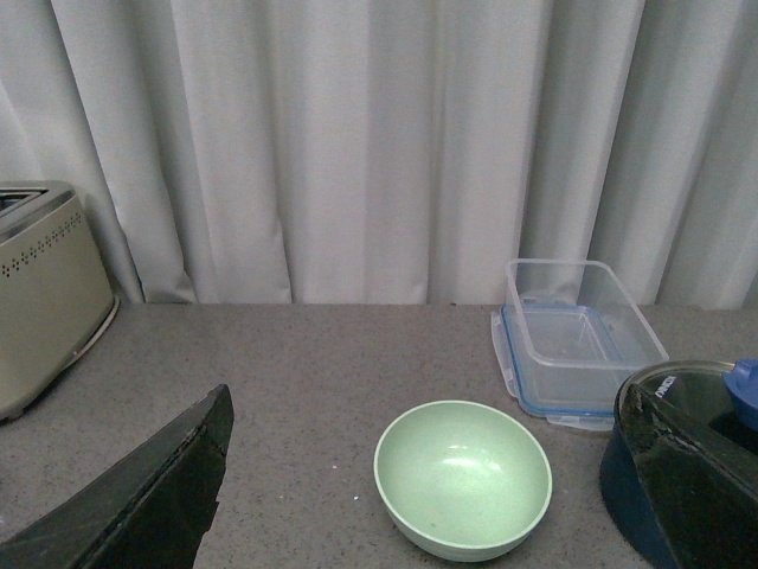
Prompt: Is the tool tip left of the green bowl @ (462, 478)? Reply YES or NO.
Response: YES

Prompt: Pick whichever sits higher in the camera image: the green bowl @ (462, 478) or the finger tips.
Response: the finger tips

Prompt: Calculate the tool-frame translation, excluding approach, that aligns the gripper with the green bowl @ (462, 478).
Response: 6.4 cm right / 27.8 cm down

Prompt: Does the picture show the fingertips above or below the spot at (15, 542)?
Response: above

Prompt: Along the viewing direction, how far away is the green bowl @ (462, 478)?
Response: approximately 41.0 cm

